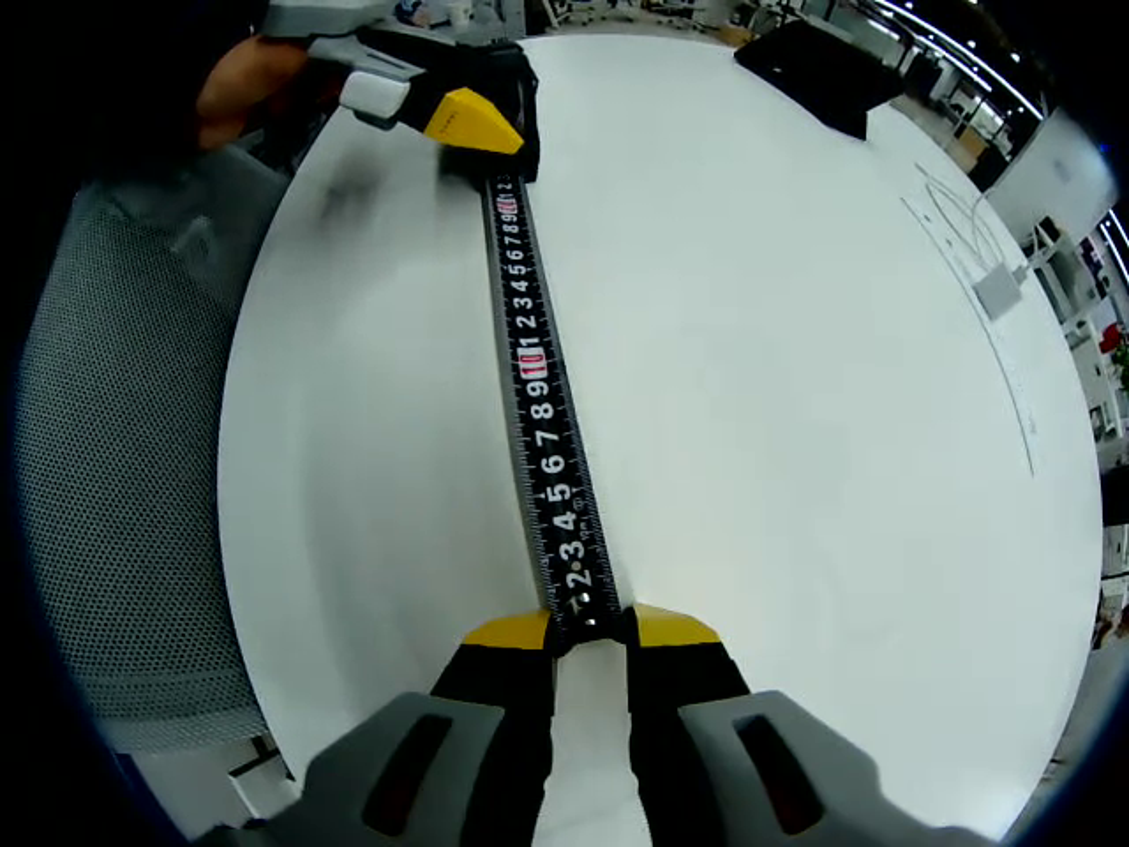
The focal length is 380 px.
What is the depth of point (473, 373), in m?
0.152
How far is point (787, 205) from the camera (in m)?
0.189
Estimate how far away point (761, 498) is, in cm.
13.8
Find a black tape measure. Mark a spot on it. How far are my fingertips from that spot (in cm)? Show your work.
Where the fingertips would meet: at (588, 605), depth ~ 12.5 cm
Black tape measure: at (558, 498), depth ~ 12.4 cm
Ahead = object depth - fingertip depth = 12.4 - 12.5 = -0.1 cm
Right of the fingertips ~ -1.1 cm
Down from the fingertips ~ -4.0 cm
Total distance = sqrt(ahead**2 + right**2 + down**2) = sqrt((-0.1)**2 + (-1.1)**2 + (-4.0)**2) = 4.1 cm
